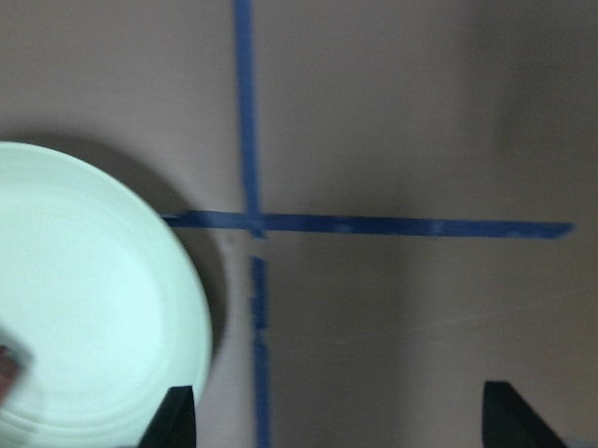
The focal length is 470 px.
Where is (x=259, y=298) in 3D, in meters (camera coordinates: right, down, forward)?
(-0.024, 0.045, 0.286)

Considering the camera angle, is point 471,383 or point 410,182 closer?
point 410,182

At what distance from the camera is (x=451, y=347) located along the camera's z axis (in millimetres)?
289

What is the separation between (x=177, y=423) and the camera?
12.6 centimetres

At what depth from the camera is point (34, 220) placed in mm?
276

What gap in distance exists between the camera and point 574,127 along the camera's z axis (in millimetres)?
262

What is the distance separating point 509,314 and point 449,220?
0.070 meters

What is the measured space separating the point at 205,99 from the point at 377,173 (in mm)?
106

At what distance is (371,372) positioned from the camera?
0.963 ft

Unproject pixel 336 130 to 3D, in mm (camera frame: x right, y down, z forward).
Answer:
(21, -53, 266)

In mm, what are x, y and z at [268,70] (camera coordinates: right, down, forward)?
(-17, -85, 261)

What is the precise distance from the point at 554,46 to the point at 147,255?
0.254 meters

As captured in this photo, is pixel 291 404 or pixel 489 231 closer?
pixel 489 231

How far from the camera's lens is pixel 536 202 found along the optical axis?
10.66 inches

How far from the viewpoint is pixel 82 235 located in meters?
0.277

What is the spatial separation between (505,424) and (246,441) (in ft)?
0.709

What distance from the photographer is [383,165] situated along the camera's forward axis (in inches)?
10.59

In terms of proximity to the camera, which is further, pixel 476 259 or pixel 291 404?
pixel 291 404

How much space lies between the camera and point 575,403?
29.4 centimetres

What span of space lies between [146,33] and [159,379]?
0.661 ft

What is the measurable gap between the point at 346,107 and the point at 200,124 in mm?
82
